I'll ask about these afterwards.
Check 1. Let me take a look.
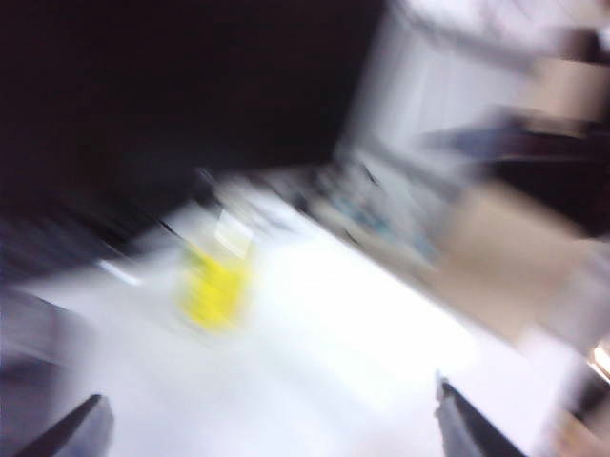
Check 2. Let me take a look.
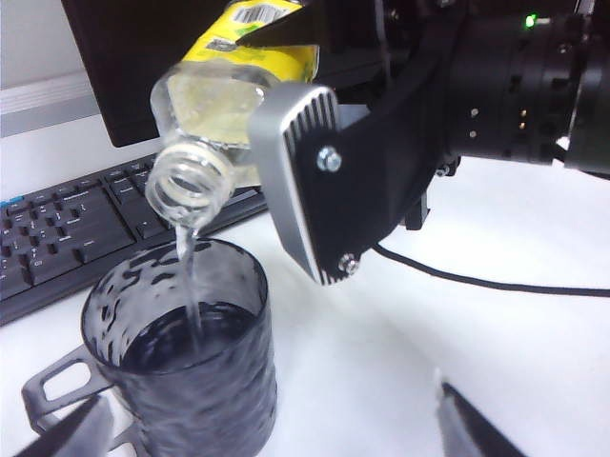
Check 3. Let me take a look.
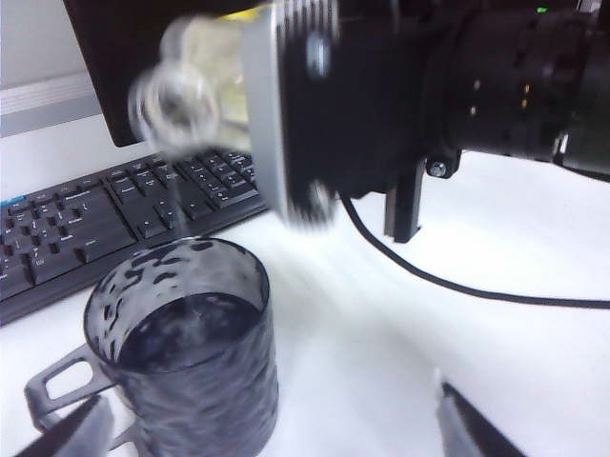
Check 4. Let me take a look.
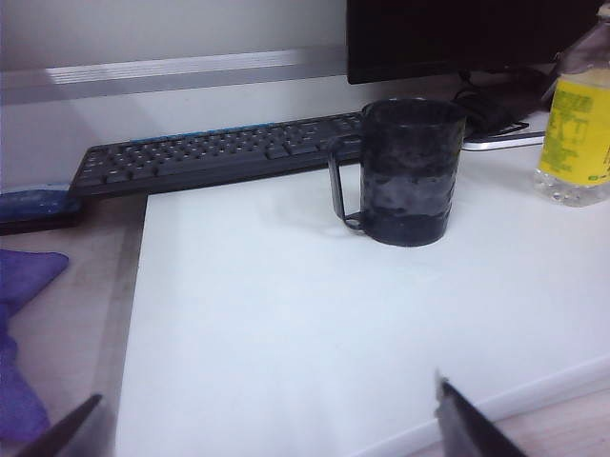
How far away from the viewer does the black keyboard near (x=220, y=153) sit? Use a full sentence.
From where the picture was taken, the black keyboard near (x=220, y=153) is about 47.6 centimetres away.

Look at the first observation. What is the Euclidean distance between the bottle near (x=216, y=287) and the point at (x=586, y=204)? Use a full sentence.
The distance of the bottle near (x=216, y=287) from the point at (x=586, y=204) is about 30.2 centimetres.

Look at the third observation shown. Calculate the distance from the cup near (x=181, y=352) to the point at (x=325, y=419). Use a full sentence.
The direct distance between the cup near (x=181, y=352) and the point at (x=325, y=419) works out to 8.8 centimetres.

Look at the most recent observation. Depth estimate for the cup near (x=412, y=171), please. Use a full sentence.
The picture puts the cup near (x=412, y=171) at a depth of 31.2 centimetres.

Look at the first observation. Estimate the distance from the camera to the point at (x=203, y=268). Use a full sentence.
Looking through the camera, the point at (x=203, y=268) is about 40.4 centimetres away.

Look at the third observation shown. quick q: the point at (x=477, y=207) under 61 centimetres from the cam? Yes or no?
Yes.

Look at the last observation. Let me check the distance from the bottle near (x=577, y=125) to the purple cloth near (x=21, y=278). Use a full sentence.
The distance separating the bottle near (x=577, y=125) and the purple cloth near (x=21, y=278) is roughly 50.0 centimetres.

